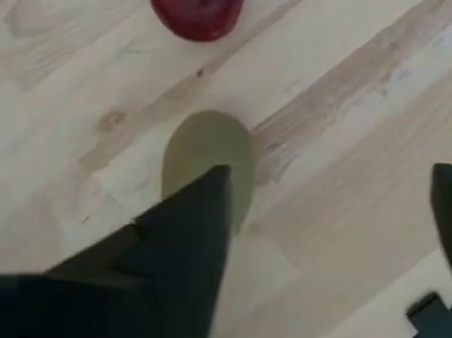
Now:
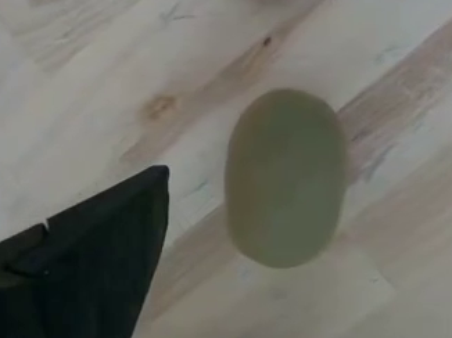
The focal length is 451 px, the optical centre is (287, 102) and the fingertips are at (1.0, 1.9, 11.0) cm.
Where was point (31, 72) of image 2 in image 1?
[9, 89]
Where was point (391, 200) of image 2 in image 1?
[296, 198]
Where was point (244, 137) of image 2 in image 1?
[179, 146]
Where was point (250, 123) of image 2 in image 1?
[184, 136]
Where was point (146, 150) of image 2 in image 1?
[100, 155]
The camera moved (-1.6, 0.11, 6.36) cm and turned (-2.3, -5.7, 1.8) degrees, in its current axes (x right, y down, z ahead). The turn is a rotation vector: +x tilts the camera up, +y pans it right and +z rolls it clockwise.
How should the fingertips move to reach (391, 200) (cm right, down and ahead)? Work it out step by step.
Match in image 1: (296, 198)
Lens distortion: small
Corrected for the turn = (296, 198) rotated by (2.3, 5.7, -1.8) degrees = (344, 179)
Parallax in x = 344 - 391 = -47 px
Pixels from centre = 344 - 287 = 57 px
Depth = (focal length * move right - pixels from centre * move ahead) / parallax = (451 * (-1.6) - 57 * 6.36) / (-47) = (-721.6 - 362.52) / (-47) = -1084.12 / (-47) = 23.1 cm
Right of the camera = (x - centre x) * depth / focal length = (391 - 287) * 23.1 / 451 = 5.3 cm
Down from the camera = (y - centre y) * depth / focal length = (200 - 102) * 23.1 / 451 = 5.0 cm
Offset = (right, down, depth) - fingertips = (5.3, 5.0, 23.1) - (1.0, 1.9, 11.0) = (4.3, 3.1, 12.1) cm
Between the fingers? no
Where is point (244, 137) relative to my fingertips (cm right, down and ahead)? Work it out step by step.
Match in image 1: (179, 146)
Lens distortion: small
Corrected for the turn = (179, 146) rotated by (2.3, 5.7, -1.8) degrees = (227, 130)
Parallax in x = 227 - 244 = -17 px
Pixels from centre = 227 - 287 = -60 px
Depth = (focal length * move right - pixels from centre * move ahead) / parallax = (451 * (-1.6) - (-60) * 6.36) / (-17) = (-721.6 - (-381.6)) / (-17) = -340 / (-17) = 20.0 cm
Right of the camera = (x - centre x) * depth / focal length = (244 - 287) * 20.0 / 451 = -1.9 cm
Down from the camera = (y - centre y) * depth / focal length = (137 - 102) * 20.0 / 451 = 1.6 cm
Offset = (right, down, depth) - fingertips = (-1.9, 1.6, 20.0) - (1.0, 1.9, 11.0) = (-2.9, -0.3, 9.0) cm
Between the fingers? no
